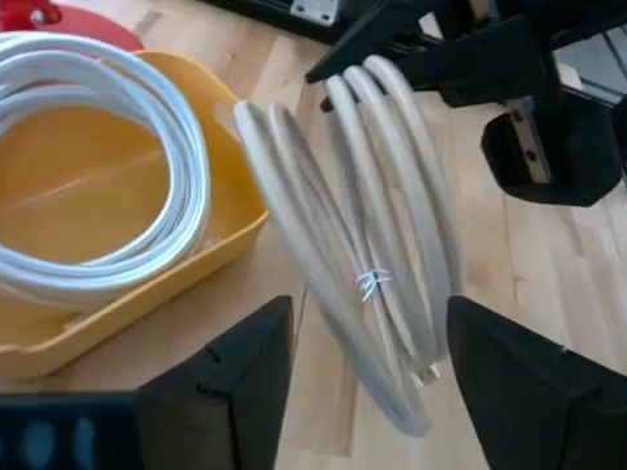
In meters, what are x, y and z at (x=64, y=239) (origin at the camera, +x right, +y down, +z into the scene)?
(-0.168, 0.003, 0.293)

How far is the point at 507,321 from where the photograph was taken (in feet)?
0.281

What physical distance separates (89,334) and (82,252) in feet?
0.285

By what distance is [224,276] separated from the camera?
311 millimetres

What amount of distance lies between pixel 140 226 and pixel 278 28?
0.328 meters

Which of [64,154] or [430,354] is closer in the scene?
[430,354]

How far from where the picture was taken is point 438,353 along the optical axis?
134 mm

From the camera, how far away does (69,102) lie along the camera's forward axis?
0.263m

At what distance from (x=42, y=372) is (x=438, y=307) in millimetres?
215

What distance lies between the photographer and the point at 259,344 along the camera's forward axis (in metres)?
0.077

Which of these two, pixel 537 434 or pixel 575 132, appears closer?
pixel 537 434

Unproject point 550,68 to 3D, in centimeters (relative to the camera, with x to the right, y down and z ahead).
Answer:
(9.3, -6.6, 16.1)

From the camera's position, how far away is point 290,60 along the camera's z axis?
0.482 meters

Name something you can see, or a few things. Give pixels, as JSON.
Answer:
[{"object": "white cable", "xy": [58, 157]}]

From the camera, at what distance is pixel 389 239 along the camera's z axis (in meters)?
0.133

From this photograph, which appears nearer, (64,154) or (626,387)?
(626,387)

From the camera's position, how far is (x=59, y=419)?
0.119 ft

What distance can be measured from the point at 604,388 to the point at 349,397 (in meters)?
0.237
